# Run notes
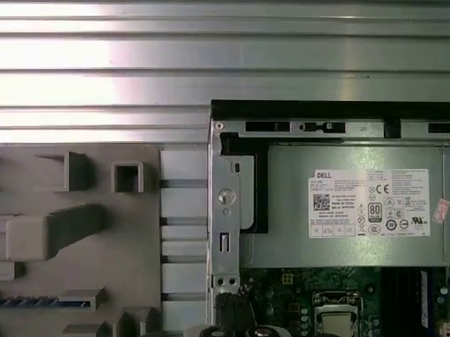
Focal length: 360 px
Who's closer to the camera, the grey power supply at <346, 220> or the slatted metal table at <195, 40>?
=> grey power supply
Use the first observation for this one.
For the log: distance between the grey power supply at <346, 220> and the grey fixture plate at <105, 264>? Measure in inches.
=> 10
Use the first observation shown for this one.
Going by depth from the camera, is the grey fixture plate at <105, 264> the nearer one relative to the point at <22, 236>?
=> no
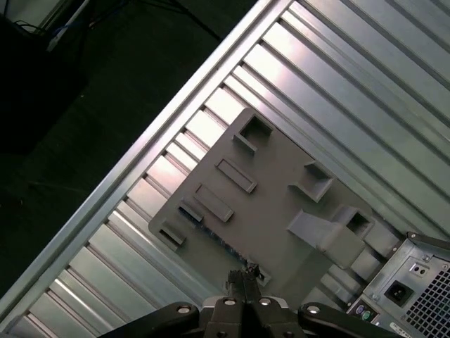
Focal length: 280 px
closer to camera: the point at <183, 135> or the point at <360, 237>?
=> point at <360, 237>
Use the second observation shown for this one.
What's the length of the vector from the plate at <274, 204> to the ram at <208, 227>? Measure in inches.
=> 4
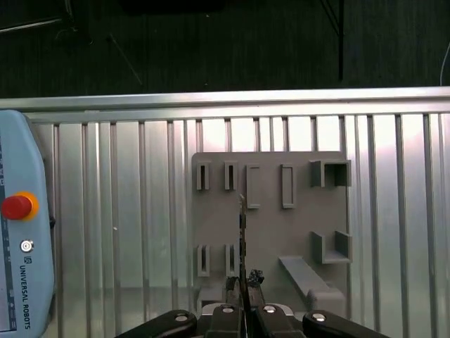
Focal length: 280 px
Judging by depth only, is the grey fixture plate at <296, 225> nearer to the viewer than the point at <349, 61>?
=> yes
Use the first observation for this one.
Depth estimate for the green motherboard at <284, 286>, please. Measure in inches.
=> 14
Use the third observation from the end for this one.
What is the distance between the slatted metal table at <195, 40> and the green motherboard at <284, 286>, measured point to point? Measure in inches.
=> 11
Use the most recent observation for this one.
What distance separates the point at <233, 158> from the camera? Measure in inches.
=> 15
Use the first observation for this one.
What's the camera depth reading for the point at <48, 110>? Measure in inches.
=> 15
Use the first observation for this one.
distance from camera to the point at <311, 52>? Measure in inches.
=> 15
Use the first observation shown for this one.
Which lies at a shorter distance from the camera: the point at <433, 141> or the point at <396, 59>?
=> point at <433, 141>
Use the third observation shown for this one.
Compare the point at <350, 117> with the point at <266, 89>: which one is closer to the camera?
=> point at <350, 117>
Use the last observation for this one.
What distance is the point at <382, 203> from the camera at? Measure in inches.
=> 15
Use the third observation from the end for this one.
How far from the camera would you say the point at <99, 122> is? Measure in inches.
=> 15
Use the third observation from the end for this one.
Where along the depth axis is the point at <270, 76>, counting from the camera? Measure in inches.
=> 15
